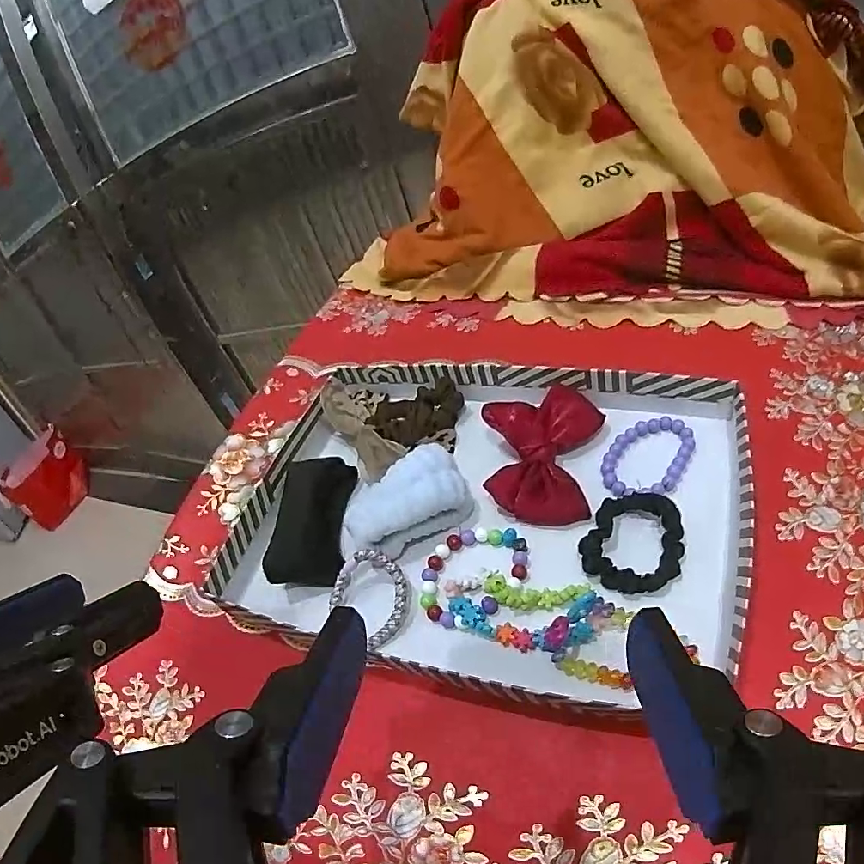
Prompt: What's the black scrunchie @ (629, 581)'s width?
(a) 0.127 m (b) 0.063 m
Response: (b) 0.063 m

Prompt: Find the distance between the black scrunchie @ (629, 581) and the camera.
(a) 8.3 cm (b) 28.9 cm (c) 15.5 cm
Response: (b) 28.9 cm

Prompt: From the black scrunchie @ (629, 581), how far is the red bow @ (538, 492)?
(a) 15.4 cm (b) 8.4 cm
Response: (b) 8.4 cm

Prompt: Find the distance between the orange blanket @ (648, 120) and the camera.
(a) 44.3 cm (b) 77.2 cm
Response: (a) 44.3 cm

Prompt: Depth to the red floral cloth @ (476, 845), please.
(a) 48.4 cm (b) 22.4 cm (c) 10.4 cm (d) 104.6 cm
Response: (b) 22.4 cm

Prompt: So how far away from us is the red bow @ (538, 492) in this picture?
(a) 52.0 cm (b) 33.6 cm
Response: (b) 33.6 cm

